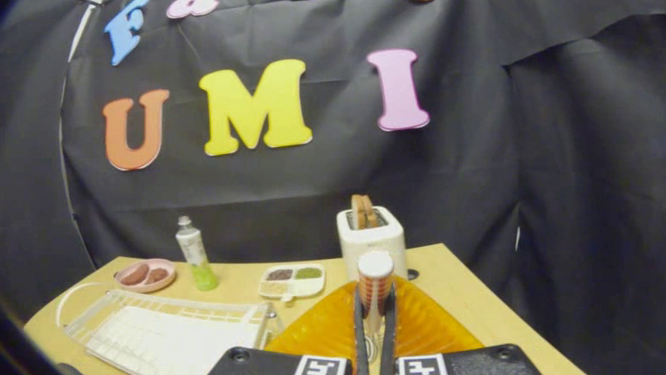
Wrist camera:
From where the picture was taken, the white toaster at pixel (371,237) is about 0.521 m away.
Of pixel (589,217) and the wooden table at pixel (497,325), the more distant from the viewpoint is pixel (589,217).
In camera coordinates, the spoon at pixel (375,275) has a depth of 0.096 m.
Seen from the camera, the green-bottomed bottle at pixel (194,252) lies at a depth of 0.592 m.
